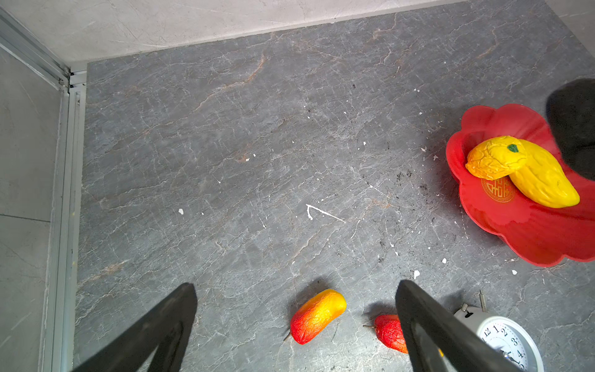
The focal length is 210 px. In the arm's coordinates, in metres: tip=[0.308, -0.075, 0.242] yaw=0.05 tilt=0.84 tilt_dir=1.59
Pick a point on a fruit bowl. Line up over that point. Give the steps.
Fruit bowl: pixel (536, 239)
Where the gripper would land: (290, 275)
Gap right in the picture ≈ 0.386 m
Gap up in the picture ≈ 0.044 m
Picture right, in the arm's axes = (cos(yaw), sin(yaw)) = (cos(0.05), sin(0.05)) = (0.999, 0.050)
Picture up, in the arm's axes = (-sin(yaw), cos(yaw)) = (-0.050, 0.999)
Move = gap right × picture right + gap up × picture up = 0.386 × (0.999, 0.050) + 0.044 × (-0.050, 0.999) = (0.383, 0.063) m
New position = tip + move = (0.308, -0.075) + (0.383, 0.063) = (0.691, -0.012) m
Distance to move = √(0.383² + 0.063²) = 0.388 m
Lined up already (within 0.02 m)? 0.388 ≥ 0.02, so no
